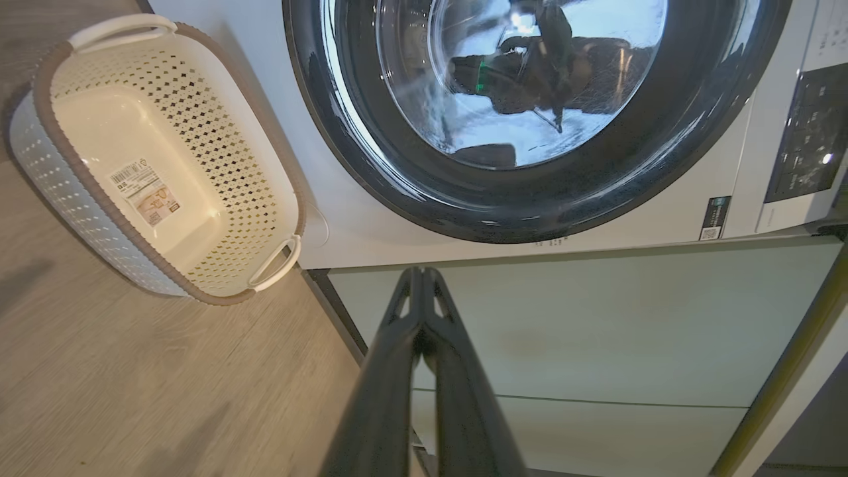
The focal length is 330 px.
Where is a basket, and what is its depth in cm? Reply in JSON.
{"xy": [146, 141], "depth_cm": 43.4}
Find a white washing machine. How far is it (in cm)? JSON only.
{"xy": [511, 128], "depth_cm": 41.1}
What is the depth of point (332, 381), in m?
0.769
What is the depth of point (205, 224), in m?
0.502
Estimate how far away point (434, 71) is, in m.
0.402
